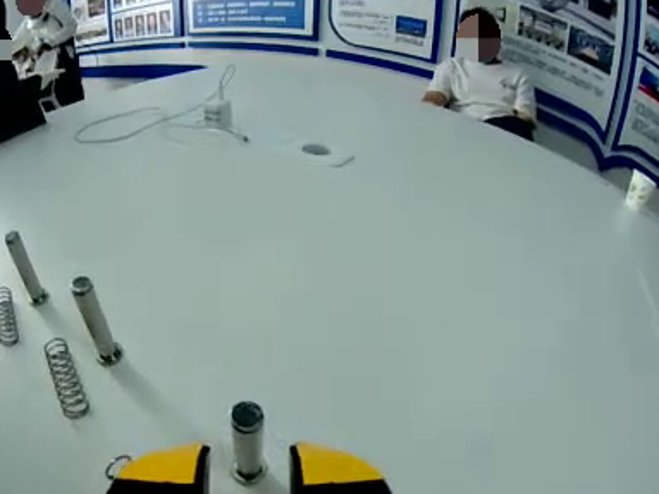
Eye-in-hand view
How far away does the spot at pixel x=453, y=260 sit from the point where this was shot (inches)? Estimated at 12.0in.
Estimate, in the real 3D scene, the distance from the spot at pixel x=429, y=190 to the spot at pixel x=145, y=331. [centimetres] ~34.3cm
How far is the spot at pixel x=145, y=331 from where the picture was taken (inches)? Approximately 7.6in.
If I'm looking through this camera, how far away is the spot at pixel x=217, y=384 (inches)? Estimated at 6.9in.
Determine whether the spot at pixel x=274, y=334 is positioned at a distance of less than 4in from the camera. No
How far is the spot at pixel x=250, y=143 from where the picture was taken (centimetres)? Depth: 46.8cm.
